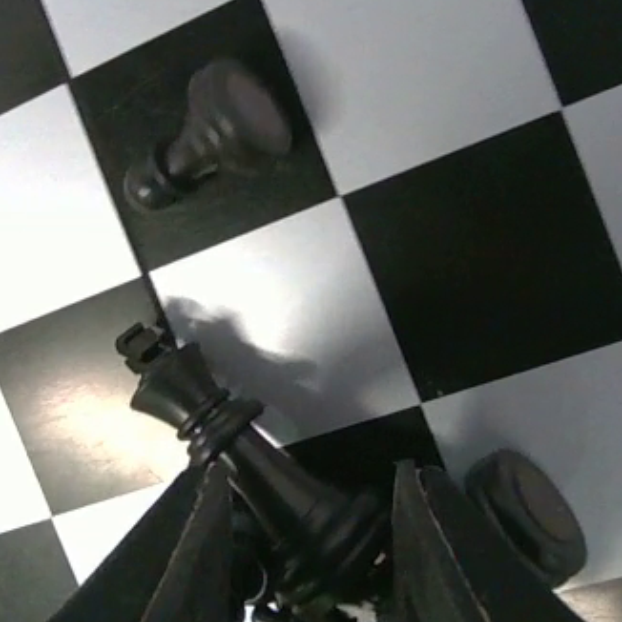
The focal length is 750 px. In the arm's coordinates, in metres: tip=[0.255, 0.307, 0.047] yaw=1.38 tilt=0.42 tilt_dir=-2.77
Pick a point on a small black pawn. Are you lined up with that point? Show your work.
Small black pawn: at (235, 128)
Where the gripper would land: (315, 501)
Error right in the picture: about -0.009 m
Error up in the picture: about 0.049 m
Picture right, in the arm's axes = (cos(yaw), sin(yaw)) = (cos(1.38), sin(1.38)) = (0.190, 0.982)
Picture up, in the arm's axes = (-sin(yaw), cos(yaw)) = (-0.982, 0.190)
Move = error right * picture right + error up * picture up = -0.009 * (0.190, 0.982) + 0.049 * (-0.982, 0.190) = (-0.050, 0.000) m
Goal = tip + move = (0.255, 0.307) + (-0.050, 0.000) = (0.205, 0.307) m
Distance to move = sqrt((-0.050)^2 + 0.000^2) = 0.050 m
Lined up (within 0.02 m)? 0.050 >= 0.02, so no
